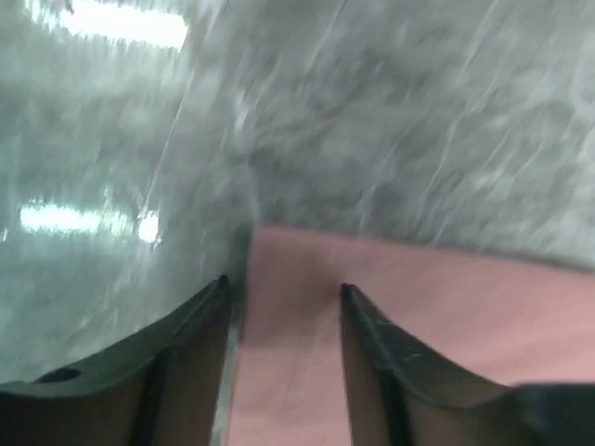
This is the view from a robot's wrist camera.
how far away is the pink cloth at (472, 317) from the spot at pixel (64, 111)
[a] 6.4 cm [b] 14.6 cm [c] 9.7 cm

b

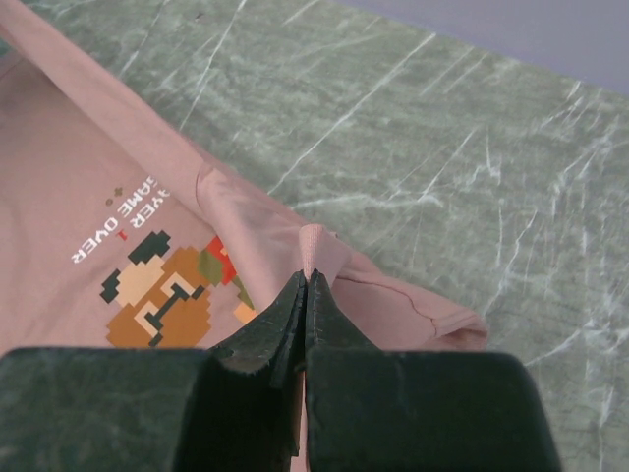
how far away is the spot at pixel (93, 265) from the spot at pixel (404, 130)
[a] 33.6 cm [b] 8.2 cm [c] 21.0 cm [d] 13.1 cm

a

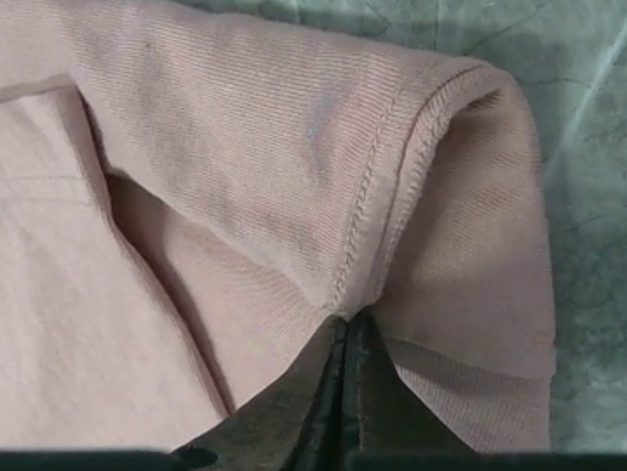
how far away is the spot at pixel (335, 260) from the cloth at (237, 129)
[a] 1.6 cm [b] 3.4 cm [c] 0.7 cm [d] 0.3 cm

b

